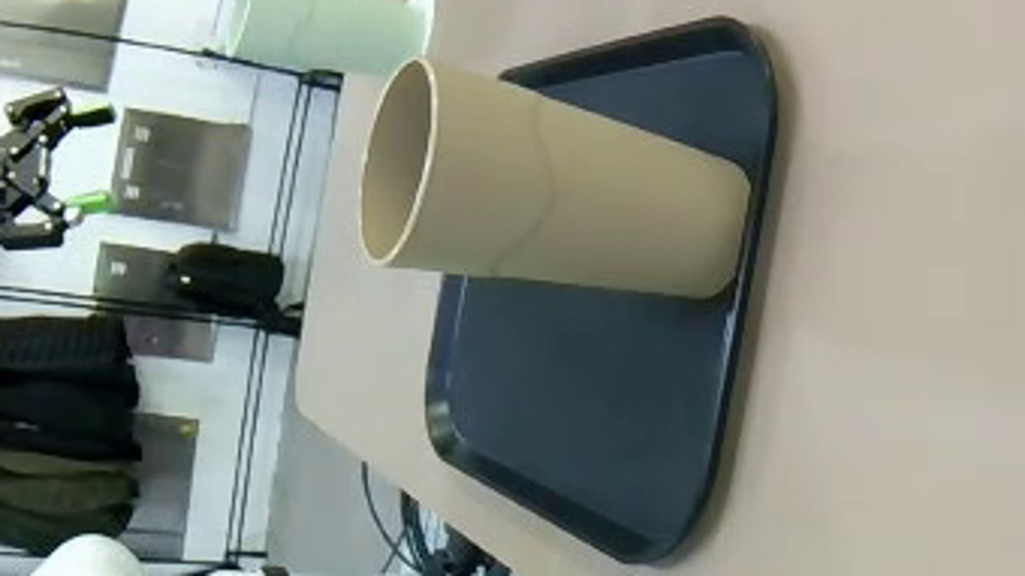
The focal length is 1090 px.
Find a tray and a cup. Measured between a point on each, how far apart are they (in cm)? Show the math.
Tray: at (580, 399), depth ≈ 59.7 cm
Cup: at (492, 179), depth ≈ 40.2 cm
Gap in the image plane ≈ 8.4 cm
Depth gap = 59.7 - 40.2 = 19.5 cm
Total distance = √(gap in the image plane² + depth gap²) = √(8.4² + 19.5²) = 21.2 cm
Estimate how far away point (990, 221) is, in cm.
35.6
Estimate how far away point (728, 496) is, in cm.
47.7
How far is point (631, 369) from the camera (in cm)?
55.3
